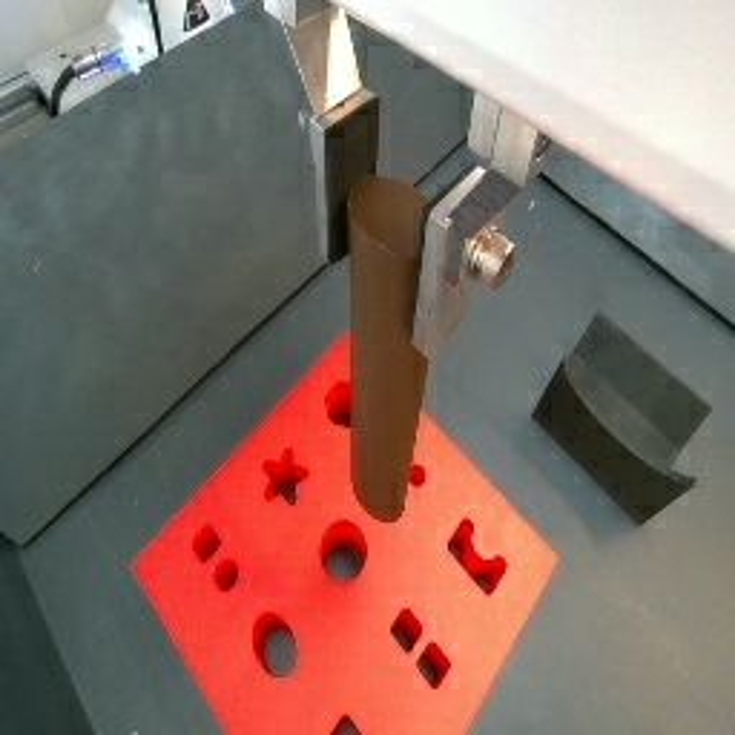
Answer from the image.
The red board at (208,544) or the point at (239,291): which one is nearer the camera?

The red board at (208,544).

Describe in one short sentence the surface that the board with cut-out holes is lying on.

It is lying on a flat, plain grey surface.

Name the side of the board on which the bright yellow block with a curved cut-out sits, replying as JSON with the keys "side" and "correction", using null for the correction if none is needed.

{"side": "right", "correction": "The block with the curved cut-out is dark grey or black, not bright yellow."}

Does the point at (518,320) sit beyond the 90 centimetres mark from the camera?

No.

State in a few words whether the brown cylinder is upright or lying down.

Roughly upright

